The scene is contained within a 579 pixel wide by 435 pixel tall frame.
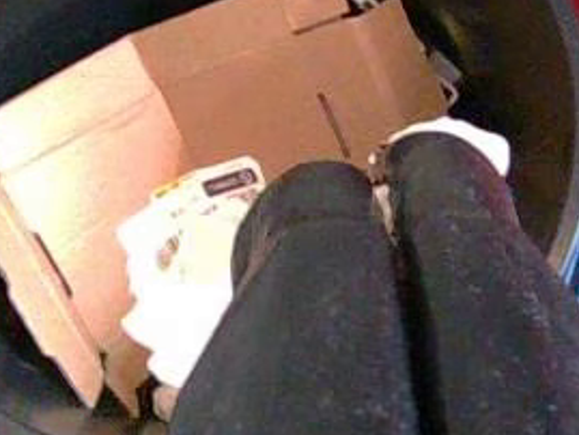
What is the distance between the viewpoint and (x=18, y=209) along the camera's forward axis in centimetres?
42.0

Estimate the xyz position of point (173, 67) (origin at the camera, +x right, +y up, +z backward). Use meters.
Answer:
(-0.062, 0.081, -0.464)

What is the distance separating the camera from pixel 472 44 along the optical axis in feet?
1.466

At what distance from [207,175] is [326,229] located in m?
0.386

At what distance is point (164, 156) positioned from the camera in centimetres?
46.2

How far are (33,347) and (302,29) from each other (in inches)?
8.15

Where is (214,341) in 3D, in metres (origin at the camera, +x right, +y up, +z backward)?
(-0.006, -0.009, -0.067)

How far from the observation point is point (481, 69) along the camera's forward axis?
447 millimetres

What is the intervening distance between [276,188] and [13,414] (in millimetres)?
274

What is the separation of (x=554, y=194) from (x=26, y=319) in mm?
243

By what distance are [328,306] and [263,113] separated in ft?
1.338

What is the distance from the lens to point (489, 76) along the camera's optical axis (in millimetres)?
443

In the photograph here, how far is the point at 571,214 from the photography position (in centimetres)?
34.3

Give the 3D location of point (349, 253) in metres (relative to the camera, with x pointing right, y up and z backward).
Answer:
(0.005, -0.003, -0.069)

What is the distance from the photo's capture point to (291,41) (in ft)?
1.506

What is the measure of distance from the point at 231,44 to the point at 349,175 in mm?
389

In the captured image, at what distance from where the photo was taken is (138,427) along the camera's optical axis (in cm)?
37.8

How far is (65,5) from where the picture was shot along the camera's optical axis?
0.443 meters
